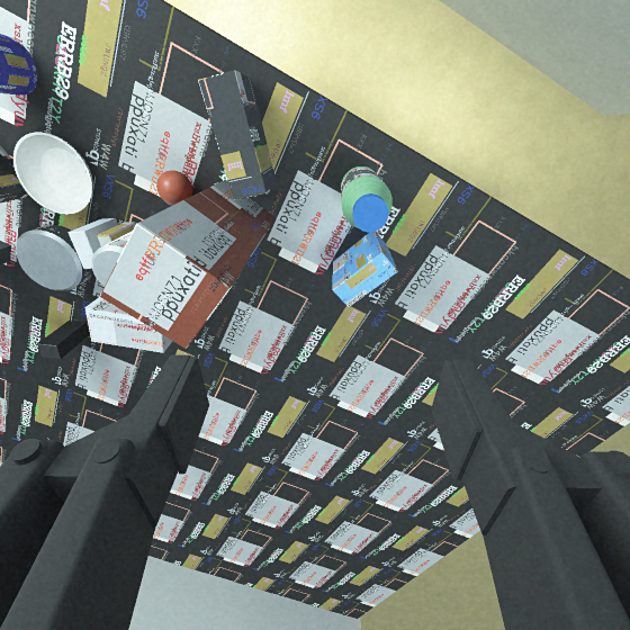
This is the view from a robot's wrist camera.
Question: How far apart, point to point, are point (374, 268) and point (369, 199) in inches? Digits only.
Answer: 4

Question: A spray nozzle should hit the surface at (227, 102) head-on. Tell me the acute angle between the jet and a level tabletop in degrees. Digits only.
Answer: 90

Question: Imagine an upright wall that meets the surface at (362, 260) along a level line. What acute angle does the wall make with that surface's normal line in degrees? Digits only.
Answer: 89

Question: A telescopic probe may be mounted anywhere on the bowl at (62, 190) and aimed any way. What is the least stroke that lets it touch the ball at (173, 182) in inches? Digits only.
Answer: 3

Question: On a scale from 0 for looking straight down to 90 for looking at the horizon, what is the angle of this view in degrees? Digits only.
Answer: 29

